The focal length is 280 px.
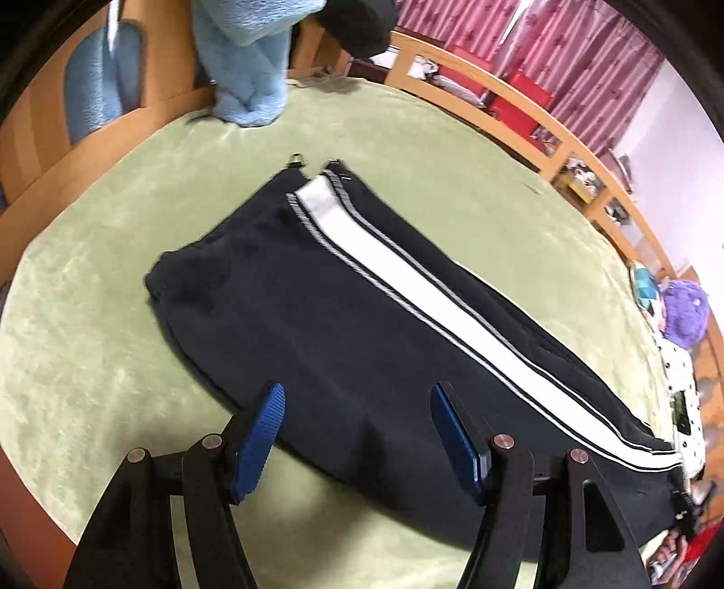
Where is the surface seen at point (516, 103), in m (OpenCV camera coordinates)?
(0.532, -0.701, 0.613)

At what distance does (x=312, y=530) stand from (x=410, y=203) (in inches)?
14.85

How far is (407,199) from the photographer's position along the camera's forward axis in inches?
14.26

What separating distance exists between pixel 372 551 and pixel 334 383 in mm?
116

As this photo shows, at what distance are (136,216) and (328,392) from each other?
255 mm

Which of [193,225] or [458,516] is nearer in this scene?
[458,516]

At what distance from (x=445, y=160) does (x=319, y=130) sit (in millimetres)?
274

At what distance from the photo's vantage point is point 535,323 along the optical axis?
0.270 metres

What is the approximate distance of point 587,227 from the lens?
0.739m

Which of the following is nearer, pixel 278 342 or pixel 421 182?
pixel 278 342

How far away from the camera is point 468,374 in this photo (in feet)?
0.691

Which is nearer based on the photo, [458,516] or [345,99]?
[458,516]

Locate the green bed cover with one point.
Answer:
(91, 340)

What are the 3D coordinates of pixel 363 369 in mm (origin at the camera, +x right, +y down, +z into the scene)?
(4, 38, 188)

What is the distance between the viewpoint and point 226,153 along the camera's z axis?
0.299 metres

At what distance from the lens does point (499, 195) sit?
51.5 centimetres

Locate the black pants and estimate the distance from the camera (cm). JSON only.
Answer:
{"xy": [362, 317], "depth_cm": 20.9}

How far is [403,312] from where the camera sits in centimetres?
22.1

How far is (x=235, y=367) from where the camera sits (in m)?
0.163
